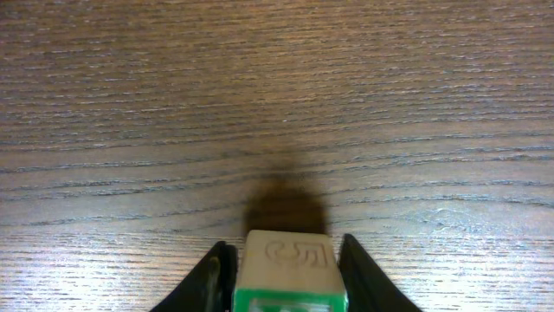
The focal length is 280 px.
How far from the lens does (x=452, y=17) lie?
0.090 metres

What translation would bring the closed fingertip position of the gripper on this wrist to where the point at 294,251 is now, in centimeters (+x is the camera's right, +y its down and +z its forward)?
(0.6, -0.4, -0.7)

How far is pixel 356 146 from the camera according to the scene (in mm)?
99

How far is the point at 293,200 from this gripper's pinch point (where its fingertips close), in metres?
0.020

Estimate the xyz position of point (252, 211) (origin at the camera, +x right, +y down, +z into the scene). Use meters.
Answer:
(-0.009, 0.020, 0.104)

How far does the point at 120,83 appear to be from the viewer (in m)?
0.095

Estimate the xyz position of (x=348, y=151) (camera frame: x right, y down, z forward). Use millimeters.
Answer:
(25, -2, 99)

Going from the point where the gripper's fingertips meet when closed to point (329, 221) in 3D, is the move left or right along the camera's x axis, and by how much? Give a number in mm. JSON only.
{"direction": "right", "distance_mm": 20}

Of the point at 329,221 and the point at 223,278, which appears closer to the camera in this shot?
the point at 223,278

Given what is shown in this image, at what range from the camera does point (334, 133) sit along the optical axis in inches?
3.86

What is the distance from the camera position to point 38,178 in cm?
10.2

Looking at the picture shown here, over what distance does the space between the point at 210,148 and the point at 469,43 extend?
93 mm

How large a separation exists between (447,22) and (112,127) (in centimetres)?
11.8

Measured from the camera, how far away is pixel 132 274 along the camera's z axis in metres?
0.110

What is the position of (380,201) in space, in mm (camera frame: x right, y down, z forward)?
(38, 16, 103)

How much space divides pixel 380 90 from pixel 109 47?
3.62 inches

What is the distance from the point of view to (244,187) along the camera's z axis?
0.102 meters

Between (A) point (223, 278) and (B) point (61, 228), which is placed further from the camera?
(B) point (61, 228)

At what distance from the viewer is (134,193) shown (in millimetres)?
103

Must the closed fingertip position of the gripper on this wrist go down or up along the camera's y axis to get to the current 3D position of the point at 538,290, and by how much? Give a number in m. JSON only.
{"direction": "down", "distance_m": 0.019}

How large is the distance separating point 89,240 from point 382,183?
112 mm

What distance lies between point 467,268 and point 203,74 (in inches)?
4.81

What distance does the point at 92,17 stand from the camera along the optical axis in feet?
0.298
